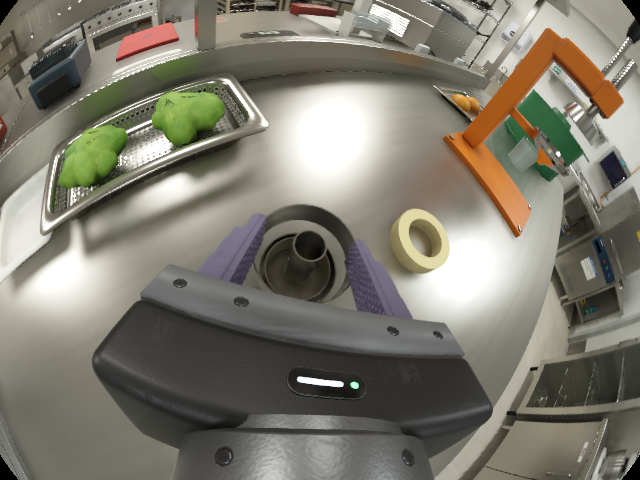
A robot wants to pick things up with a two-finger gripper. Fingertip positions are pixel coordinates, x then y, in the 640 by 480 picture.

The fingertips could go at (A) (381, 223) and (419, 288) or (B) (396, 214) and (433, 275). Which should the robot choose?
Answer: B

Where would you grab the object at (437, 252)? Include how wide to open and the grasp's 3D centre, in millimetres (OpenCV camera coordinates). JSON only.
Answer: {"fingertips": [[398, 214], [437, 272]], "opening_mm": 90, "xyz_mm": [124, 4, 275]}

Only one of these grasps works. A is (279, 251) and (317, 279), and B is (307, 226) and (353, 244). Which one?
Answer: A

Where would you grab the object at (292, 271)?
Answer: [[277, 246], [328, 272]]

